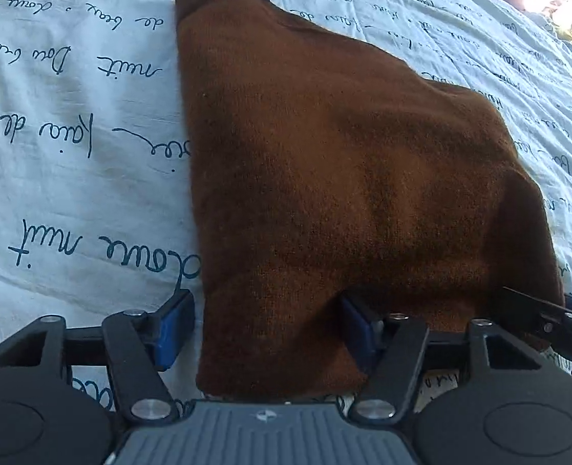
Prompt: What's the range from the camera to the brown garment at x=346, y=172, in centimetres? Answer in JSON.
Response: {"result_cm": 16.6}

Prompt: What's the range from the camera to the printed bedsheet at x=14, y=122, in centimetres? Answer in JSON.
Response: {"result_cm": 17.7}

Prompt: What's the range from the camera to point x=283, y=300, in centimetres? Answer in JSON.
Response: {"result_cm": 12.7}

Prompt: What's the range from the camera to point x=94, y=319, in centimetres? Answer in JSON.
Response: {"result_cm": 14.5}

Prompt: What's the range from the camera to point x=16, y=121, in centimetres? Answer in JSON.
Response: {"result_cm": 17.7}

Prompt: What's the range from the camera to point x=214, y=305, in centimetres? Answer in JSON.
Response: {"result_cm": 12.8}

